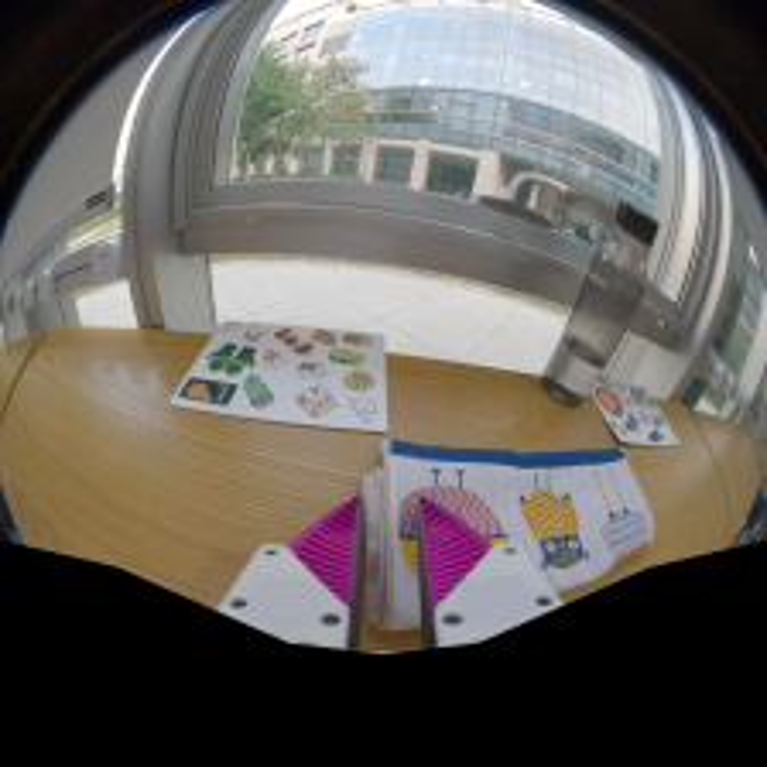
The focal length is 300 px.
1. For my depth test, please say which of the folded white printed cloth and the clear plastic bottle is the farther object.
the clear plastic bottle
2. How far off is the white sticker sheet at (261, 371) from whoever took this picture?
roughly 0.285 m
